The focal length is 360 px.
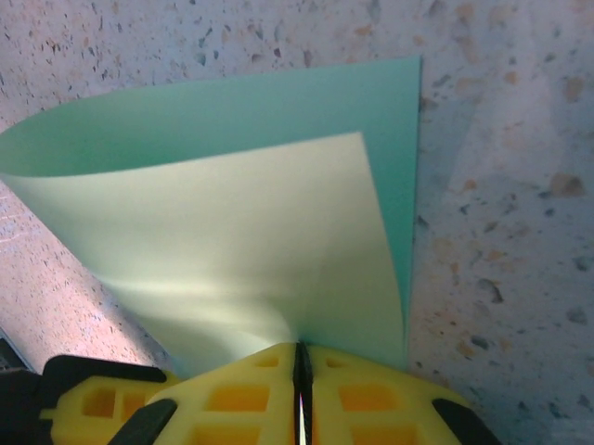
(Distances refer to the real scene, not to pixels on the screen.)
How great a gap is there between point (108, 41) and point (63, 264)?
0.458ft

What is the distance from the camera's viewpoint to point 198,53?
0.081m

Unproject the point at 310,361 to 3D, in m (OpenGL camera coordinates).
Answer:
(0.003, -0.029, -0.078)

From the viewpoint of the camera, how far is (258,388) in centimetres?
7.0

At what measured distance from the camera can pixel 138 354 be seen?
169 millimetres

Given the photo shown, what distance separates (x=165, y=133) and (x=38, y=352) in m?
0.348

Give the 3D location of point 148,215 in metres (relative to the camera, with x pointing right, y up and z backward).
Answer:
(-0.043, 0.003, -0.104)

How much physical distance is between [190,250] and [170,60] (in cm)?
4.8

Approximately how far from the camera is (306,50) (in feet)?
0.212

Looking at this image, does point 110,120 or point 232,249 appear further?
point 110,120

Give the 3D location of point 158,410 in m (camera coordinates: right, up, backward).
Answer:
(-0.023, -0.031, -0.060)

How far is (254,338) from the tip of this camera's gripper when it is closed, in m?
0.016

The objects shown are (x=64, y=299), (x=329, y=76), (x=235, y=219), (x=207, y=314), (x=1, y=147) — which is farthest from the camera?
(x=64, y=299)

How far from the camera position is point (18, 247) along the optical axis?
24.6 cm

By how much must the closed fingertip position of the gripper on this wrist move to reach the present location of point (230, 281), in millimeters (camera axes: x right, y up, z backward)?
(-19, 20, -2)

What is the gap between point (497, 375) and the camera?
0.206 feet

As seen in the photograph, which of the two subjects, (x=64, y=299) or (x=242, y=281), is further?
(x=64, y=299)

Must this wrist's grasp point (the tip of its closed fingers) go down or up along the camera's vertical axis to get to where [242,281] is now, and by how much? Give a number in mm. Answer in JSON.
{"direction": "up", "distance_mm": 21}

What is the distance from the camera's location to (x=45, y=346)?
0.302m

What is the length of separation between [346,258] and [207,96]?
1.91 inches

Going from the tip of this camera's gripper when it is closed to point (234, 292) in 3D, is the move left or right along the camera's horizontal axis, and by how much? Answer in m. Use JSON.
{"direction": "left", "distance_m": 0.018}

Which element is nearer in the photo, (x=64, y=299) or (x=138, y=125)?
(x=138, y=125)

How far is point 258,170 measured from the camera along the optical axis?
3.01 inches

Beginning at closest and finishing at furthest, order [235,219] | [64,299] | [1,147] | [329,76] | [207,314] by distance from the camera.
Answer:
1. [329,76]
2. [235,219]
3. [207,314]
4. [1,147]
5. [64,299]

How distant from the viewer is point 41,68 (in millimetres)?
133

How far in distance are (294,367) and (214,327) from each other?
0.140ft

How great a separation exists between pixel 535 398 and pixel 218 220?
72 millimetres
